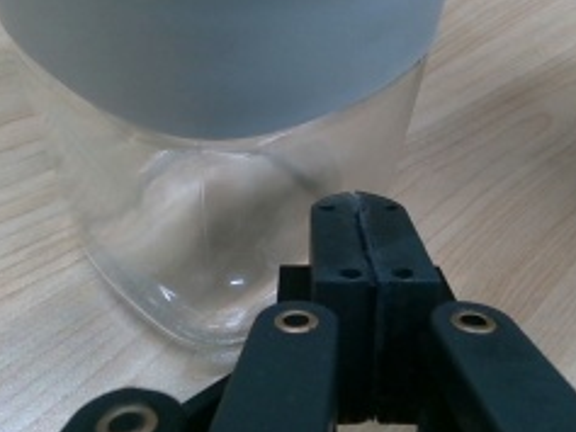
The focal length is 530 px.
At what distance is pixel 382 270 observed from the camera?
0.086 meters

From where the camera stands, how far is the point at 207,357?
7.66 inches

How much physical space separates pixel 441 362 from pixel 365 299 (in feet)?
0.059

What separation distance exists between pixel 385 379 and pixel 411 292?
0.015 metres

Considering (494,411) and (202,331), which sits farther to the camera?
(202,331)

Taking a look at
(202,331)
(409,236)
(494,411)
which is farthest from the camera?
(202,331)

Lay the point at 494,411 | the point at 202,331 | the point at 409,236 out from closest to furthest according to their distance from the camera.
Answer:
the point at 494,411 < the point at 409,236 < the point at 202,331

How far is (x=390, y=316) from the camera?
0.274 ft

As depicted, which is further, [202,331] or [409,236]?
[202,331]

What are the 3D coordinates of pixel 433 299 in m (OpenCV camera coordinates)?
(0.023, 0.013, 0.084)

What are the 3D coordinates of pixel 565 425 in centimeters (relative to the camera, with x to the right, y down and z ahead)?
(2.9, 2.2, 5.3)

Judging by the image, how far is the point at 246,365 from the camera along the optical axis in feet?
0.215

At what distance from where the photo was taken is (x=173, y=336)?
195 millimetres

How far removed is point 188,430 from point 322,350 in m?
0.019

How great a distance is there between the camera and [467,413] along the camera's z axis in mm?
61

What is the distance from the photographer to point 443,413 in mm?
74

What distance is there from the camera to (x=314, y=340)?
7.1 centimetres

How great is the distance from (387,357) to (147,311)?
0.133m

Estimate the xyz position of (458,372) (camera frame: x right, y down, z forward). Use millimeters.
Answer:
(21, 19, 64)

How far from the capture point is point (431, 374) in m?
0.073

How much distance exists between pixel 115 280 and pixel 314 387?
0.158 m
